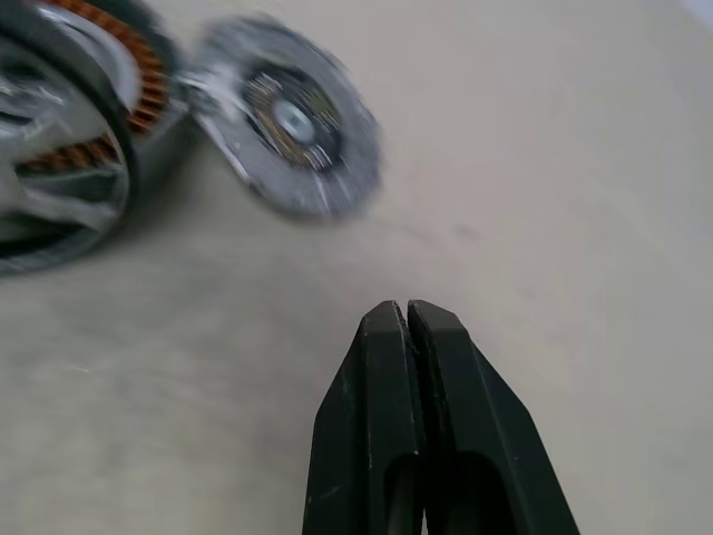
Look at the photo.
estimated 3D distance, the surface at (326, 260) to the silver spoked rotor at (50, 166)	100 millimetres
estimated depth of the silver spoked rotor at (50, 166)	123 millimetres
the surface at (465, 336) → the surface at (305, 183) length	132 millimetres
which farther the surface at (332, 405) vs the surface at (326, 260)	The surface at (326, 260)
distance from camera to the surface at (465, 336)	74 millimetres
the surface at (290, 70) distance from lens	201 millimetres
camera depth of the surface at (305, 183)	190 millimetres
